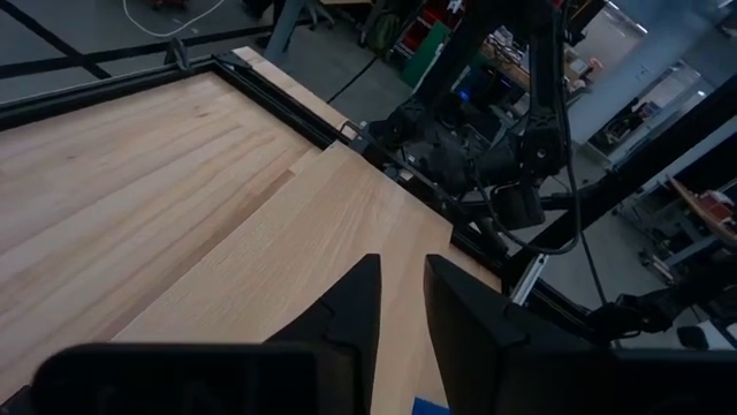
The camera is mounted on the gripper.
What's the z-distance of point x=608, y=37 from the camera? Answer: 460.0 cm
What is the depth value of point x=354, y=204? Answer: 42.4 cm
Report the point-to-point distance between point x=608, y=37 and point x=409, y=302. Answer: 562.2 cm
